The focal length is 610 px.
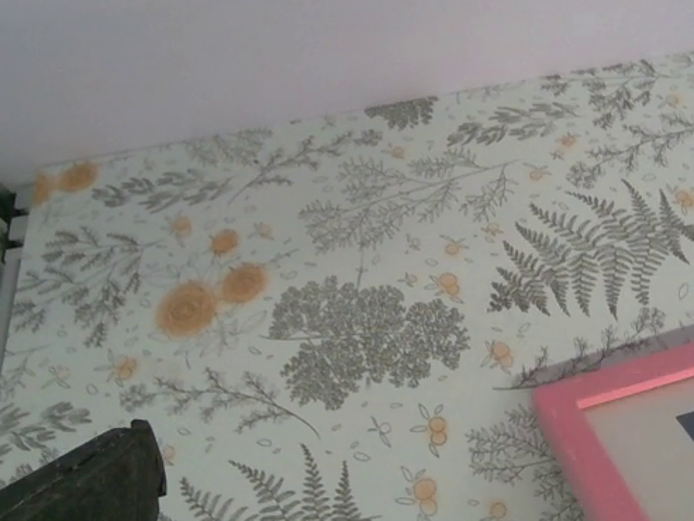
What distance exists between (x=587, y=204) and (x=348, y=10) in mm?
216

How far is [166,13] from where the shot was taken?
40.6cm

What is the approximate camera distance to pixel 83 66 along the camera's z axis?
0.436m

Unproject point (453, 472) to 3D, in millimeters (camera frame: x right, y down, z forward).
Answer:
(62, 122, 349)

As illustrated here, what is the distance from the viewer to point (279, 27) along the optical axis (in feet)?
1.388

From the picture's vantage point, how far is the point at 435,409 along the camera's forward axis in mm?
369

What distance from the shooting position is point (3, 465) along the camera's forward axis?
399 millimetres

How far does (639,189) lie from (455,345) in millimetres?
180

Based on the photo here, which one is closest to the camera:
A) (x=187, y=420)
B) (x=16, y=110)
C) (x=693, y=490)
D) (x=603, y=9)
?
(x=693, y=490)

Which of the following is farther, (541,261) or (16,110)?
(16,110)

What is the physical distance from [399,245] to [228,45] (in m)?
0.183

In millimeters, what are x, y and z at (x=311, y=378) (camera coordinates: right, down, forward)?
(-21, 73, 392)

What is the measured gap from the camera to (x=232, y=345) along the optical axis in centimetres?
41.2

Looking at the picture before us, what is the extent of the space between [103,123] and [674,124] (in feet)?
1.438

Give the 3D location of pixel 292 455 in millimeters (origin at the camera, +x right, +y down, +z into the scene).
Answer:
(-31, 115, 371)

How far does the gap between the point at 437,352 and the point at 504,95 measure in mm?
226

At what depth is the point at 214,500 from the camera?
367mm

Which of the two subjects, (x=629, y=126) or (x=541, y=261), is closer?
(x=541, y=261)

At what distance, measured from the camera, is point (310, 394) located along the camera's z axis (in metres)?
0.387

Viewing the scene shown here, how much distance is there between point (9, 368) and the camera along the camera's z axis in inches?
16.98

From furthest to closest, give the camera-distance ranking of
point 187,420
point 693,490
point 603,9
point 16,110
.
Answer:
1. point 16,110
2. point 603,9
3. point 187,420
4. point 693,490

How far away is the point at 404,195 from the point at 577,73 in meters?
0.184
